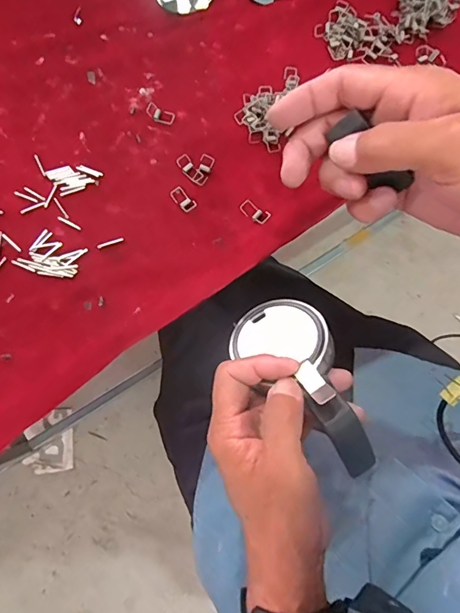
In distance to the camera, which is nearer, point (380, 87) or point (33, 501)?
point (380, 87)

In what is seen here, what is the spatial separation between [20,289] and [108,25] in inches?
9.76

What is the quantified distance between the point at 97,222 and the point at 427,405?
373mm

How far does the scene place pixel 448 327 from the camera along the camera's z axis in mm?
1122

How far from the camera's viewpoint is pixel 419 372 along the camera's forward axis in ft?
1.657

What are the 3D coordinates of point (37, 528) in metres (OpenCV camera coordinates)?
(-0.428, 0.485, 0.966)

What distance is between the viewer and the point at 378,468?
0.396 meters

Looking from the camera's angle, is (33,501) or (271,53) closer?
(271,53)

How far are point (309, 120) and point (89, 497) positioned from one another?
0.967 meters

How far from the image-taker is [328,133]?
25.8 centimetres

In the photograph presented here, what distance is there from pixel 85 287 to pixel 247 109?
7.68 inches

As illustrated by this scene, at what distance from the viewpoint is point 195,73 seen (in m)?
0.356

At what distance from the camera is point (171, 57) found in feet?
1.168

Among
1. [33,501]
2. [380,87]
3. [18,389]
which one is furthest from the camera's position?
[33,501]

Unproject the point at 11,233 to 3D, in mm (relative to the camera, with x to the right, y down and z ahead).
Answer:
(-169, -57, 317)

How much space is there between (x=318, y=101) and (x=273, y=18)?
0.616 feet

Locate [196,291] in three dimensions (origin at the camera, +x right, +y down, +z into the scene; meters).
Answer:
(-0.026, -0.013, 0.327)

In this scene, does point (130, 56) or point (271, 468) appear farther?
point (130, 56)

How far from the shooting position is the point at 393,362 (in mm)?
515

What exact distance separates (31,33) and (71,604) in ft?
3.513

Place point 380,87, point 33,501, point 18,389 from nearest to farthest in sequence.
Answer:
1. point 380,87
2. point 18,389
3. point 33,501

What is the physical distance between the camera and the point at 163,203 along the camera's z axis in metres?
0.329

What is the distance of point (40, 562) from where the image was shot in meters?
0.961
